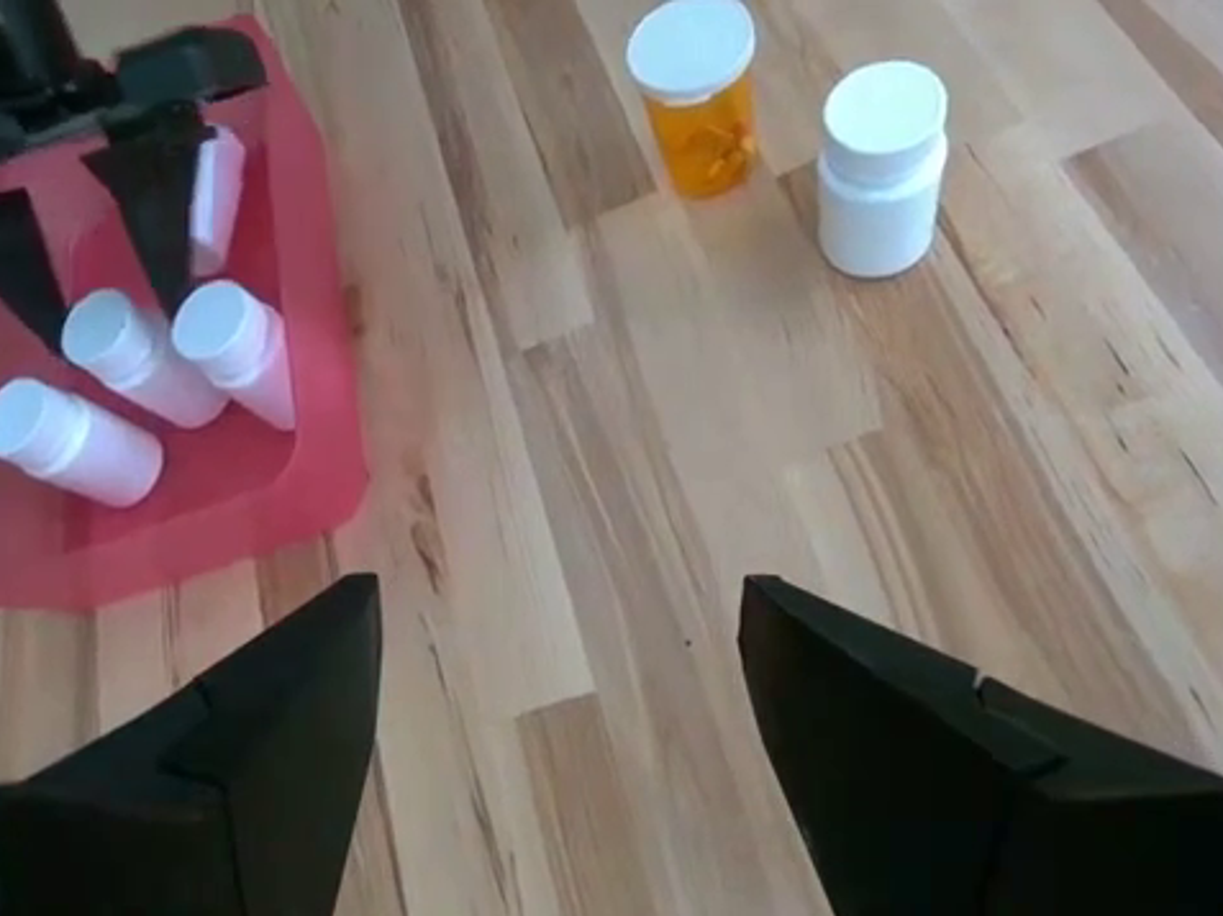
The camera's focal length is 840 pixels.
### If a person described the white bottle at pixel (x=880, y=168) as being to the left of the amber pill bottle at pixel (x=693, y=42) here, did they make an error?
yes

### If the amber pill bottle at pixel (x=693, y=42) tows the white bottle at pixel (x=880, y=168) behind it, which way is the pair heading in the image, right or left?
left

